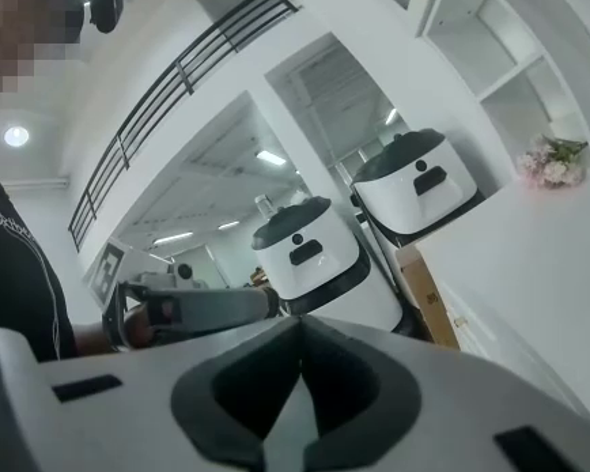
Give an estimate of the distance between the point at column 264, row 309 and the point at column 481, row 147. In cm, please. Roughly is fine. 120
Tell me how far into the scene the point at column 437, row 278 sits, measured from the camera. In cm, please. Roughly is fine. 45
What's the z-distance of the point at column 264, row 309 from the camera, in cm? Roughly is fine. 14
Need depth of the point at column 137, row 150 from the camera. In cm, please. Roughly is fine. 241
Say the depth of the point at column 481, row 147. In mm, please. 731
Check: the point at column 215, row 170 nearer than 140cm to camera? no
